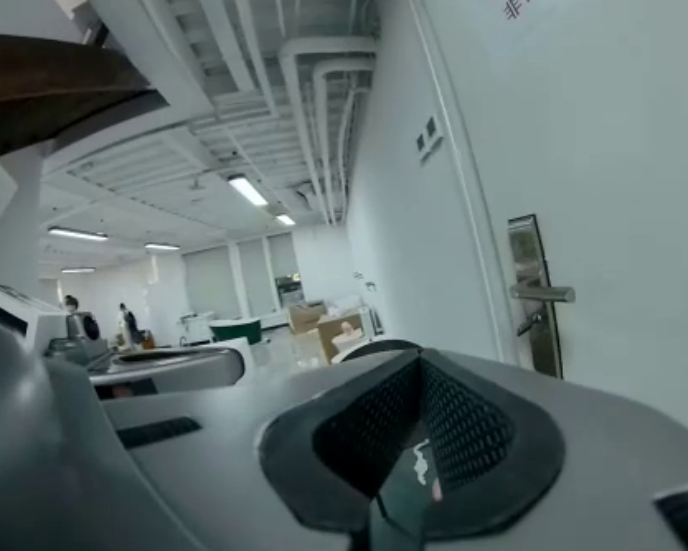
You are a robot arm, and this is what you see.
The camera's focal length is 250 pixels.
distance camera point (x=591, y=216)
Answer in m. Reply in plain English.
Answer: From the viewpoint of this photo, point (x=591, y=216) is 0.22m away.
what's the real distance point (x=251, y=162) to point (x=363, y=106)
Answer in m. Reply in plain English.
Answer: Going straight from point (x=251, y=162) to point (x=363, y=106) covers 1.63m.
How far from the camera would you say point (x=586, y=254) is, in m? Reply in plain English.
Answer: As far as I can tell, point (x=586, y=254) is 0.25m from the camera.
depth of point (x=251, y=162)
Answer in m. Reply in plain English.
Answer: The distance between the lens and point (x=251, y=162) is 2.75m.
